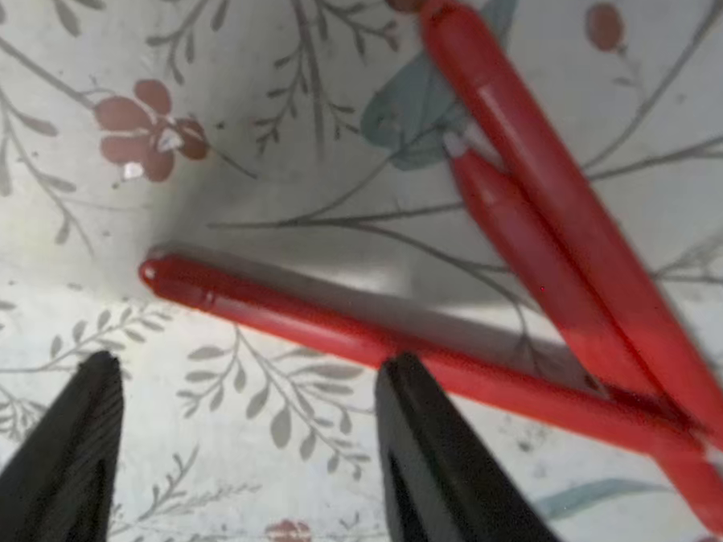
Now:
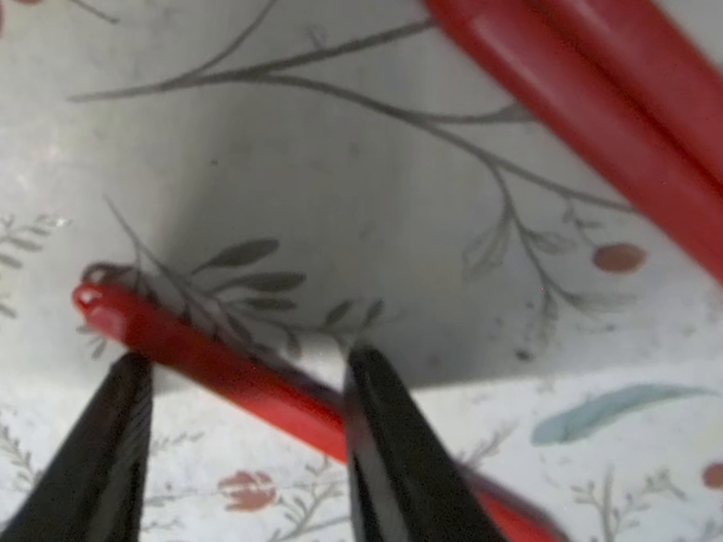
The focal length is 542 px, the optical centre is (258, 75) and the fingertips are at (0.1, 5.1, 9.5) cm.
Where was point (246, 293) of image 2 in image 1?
[315, 378]
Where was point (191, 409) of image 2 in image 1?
[254, 465]
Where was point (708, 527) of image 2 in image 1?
out of view
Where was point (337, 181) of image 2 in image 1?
[399, 302]
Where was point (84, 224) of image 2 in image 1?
[200, 315]
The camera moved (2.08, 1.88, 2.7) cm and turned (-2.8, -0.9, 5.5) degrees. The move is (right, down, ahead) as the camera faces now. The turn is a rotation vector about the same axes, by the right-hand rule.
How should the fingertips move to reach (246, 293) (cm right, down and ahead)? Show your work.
Match in image 1: (315, 378)
Lens distortion: small
Without the rotation = (315, 378) rotated by (2.8, 0.9, -5.5) degrees = (349, 338)
Shift in x = 349 - 246 = 103 px
Pixels from centre = 349 - 258 = 91 px
Depth = (focal length * move right - pixels from centre * move ahead) / shift = (542 * 2.08 - 91 * 2.7) / 103 = (1127.36 - 245.7) / 103 = 881.66 / 103 = 8.6 cm
Right of the camera: about -0.2 cm
Down from the camera: about 3.2 cm
From the fingertips = (right, down, depth) - fingertips = (-0.2, 3.2, 8.6) - (0.1, 5.1, 9.5) = (-0.3, -1.9, -0.9) cm
Would the fingertips close on that exact spot? no
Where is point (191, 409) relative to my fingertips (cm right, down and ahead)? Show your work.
Match in image 1: (254, 465)
Lens distortion: small
Without the rotation = (254, 465) rotated by (2.8, 0.9, -5.5) degrees = (297, 425)
Shift in x = 297 - 191 = 106 px
Pixels from centre = 297 - 258 = 39 px
Depth = (focal length * move right - pixels from centre * move ahead) / shift = (542 * 2.08 - 39 * 2.7) / 106 = (1127.36 - 105.3) / 106 = 1022.06 / 106 = 9.6 cm
Right of the camera: about -1.2 cm
Down from the camera: about 5.5 cm
From the fingertips = (right, down, depth) - fingertips = (-1.2, 5.5, 9.6) - (0.1, 5.1, 9.5) = (-1.3, 0.4, 0.1) cm
Would the fingertips close on that exact spot? yes
